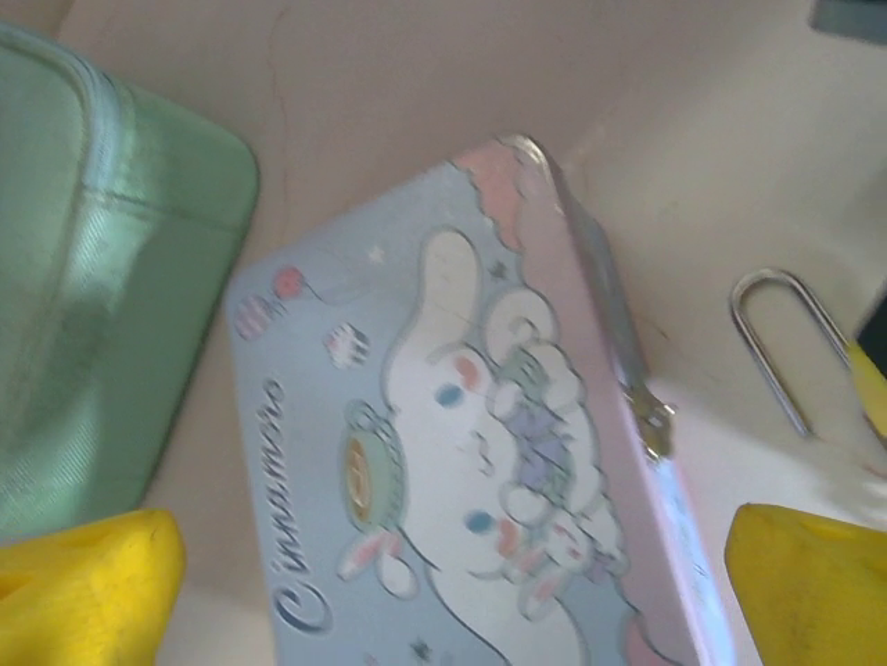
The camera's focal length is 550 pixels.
Input: Compute the lateral displacement of the pastel cartoon tin @ column 458, row 446 from the center of the fingertips. Roughly is fine. Spell it out.
Output: Right: two millimetres
Input: How much does the wrist need to advance for the fingertips to be even with the pastel cartoon tin @ column 458, row 446? Roughly is fine. Spell it out.
Output: Fifty-two millimetres
